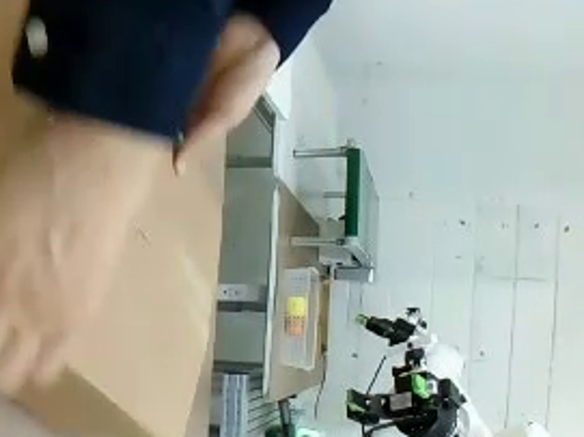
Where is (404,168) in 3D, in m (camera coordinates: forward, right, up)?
(3.511, 0.507, 0.228)

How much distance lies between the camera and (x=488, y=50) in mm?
3309

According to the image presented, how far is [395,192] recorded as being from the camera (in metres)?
3.512

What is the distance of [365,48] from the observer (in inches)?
131.43

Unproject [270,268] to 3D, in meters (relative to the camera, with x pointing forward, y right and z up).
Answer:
(2.092, -0.056, -0.131)

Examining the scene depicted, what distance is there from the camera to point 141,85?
357 millimetres

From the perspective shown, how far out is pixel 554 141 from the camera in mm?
3434

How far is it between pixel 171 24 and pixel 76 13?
0.044 metres

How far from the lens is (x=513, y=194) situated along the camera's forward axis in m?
3.450

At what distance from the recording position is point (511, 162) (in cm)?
345.7

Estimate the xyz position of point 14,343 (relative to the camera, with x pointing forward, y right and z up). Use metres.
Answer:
(0.374, -0.140, -0.062)

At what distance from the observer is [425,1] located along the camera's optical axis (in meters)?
2.970

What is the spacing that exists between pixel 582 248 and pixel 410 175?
0.848m

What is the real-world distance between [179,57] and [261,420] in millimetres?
1987

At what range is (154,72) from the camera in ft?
1.176

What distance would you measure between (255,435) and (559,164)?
203.0cm
